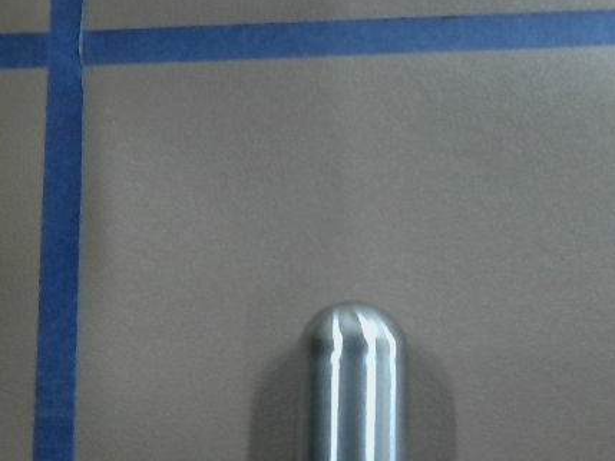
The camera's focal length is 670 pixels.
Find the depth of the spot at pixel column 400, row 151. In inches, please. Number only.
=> 6.6
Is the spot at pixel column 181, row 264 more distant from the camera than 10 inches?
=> no
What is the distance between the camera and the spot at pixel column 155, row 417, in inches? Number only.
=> 6.2
